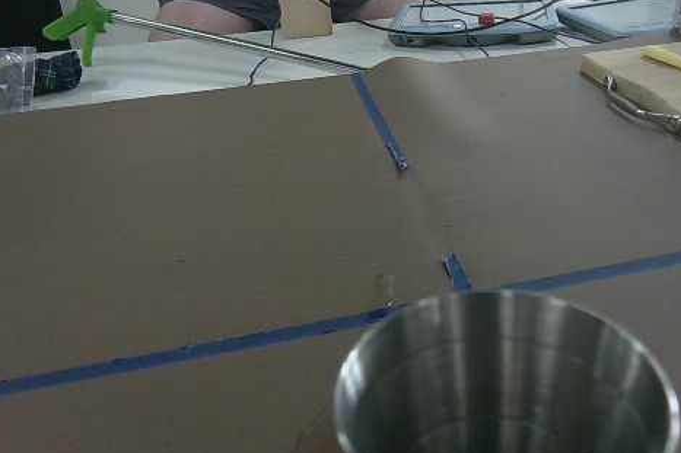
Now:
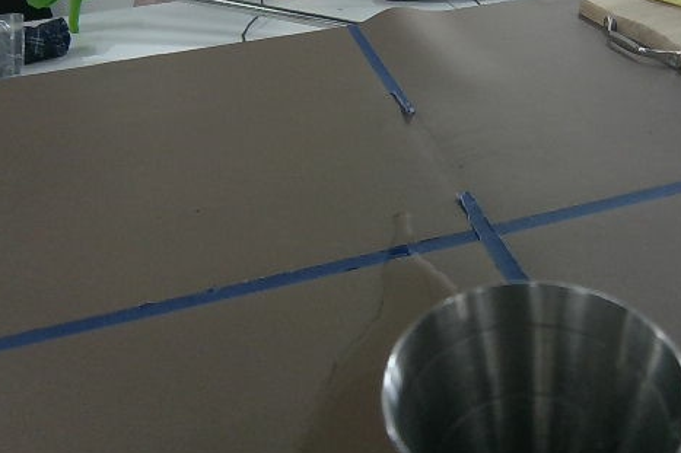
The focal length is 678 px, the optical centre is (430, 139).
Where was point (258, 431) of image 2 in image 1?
out of view
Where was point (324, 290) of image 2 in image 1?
[299, 354]
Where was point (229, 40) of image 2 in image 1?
[237, 81]
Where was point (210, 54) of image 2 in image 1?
[212, 97]
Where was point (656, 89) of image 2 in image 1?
[653, 154]
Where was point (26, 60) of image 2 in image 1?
[36, 92]
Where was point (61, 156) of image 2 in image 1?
[53, 197]
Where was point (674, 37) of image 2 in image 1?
[673, 100]
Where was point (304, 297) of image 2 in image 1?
[277, 361]
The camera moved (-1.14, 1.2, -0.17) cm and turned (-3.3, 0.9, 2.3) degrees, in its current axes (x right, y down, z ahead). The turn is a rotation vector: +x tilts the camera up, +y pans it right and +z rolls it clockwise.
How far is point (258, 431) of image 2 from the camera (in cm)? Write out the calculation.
Match in image 1: out of view, so can't triangulate
Estimated depth ≈ 24.3 cm
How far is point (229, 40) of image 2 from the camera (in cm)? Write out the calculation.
Match in image 1: (237, 81)
Lens distortion: small
With the camera's turn undone = (237, 81) rotated by (3.3, -0.9, -2.3) degrees = (221, 49)
Parallax in y = 49 − 40 = 9 px, too small to triangulate
Estimated depth ≈ 103.7 cm
